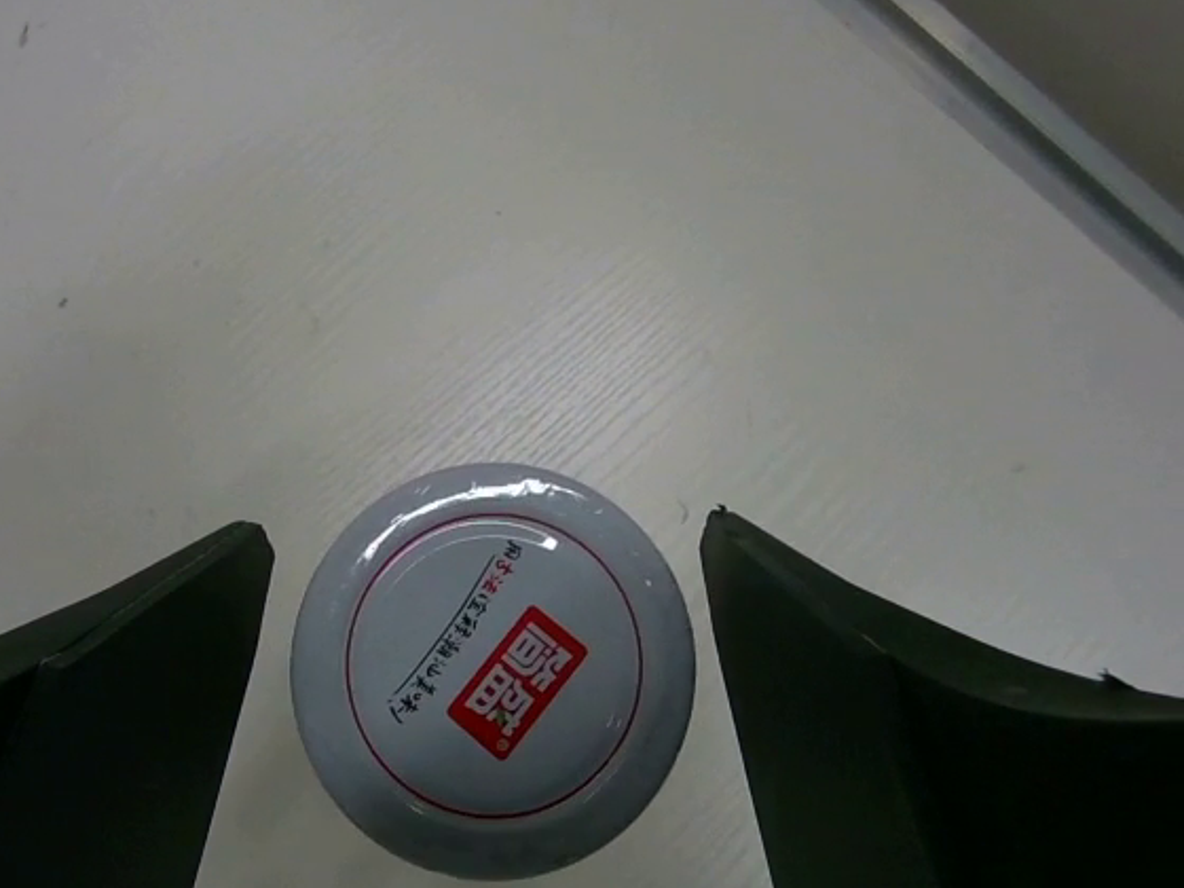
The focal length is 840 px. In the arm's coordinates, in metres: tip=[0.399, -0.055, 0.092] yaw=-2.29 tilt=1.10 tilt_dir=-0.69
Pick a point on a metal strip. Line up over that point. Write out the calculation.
Metal strip: at (1015, 106)
Going straight down, the gripper lands at: (483, 538)
Error right in the image ≈ 0.156 m
Error up in the image ≈ 0.136 m
Image right, in the arm's axes = (cos(yaw), sin(yaw)) = (cos(-2.29), sin(-2.29)) = (-0.659, -0.752)
Image up, in the arm's axes = (-sin(yaw), cos(yaw)) = (0.752, -0.659)
Move = error right × image right + error up × image up = 0.156 × (-0.659, -0.752) + 0.136 × (0.752, -0.659) = (-0.001, -0.207) m
New position = tip + move = (0.399, -0.055) + (-0.001, -0.207) = (0.398, -0.262) m
Distance to move = √((-0.001)² + (-0.207)²) = 0.207 m
Lined up before the move (within 0.02 m)? 0.207 ≥ 0.02, so no
